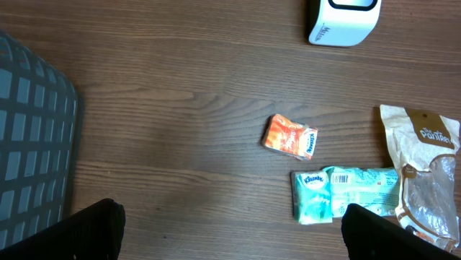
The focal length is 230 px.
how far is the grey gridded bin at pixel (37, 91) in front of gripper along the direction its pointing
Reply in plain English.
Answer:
16.1 centimetres along the approach axis.
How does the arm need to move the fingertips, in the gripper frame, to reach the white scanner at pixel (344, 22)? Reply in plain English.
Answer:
16.4 centimetres to the right, 6.5 centimetres up and 30.2 centimetres forward to reach the white scanner at pixel (344, 22).
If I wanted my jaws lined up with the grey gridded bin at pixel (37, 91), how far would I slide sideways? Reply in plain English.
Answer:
Probably 20.0 centimetres to the left.
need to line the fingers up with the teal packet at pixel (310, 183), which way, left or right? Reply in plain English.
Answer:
Should be right.
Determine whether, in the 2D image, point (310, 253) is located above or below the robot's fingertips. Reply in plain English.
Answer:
Point (310, 253) appears below the robot's fingertips in the 2D image.
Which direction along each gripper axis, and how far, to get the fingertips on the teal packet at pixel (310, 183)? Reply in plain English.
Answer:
In the end effector's frame, the offset from the fingertips to the teal packet at pixel (310, 183) is 11.6 centimetres to the right, 14.9 centimetres down and 20.6 centimetres forward.
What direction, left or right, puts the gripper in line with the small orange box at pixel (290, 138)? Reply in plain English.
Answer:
Looks like right.
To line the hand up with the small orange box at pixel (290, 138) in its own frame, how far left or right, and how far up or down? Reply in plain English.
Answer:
Aligning the claw with the small orange box at pixel (290, 138) in the tool frame takes 8.7 centimetres to the right and 9.0 centimetres down.
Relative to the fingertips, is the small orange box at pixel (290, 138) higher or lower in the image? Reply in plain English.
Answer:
In the image, the small orange box at pixel (290, 138) appears higher than the fingertips.
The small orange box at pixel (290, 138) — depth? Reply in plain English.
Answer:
Estimated at 34.7 centimetres.
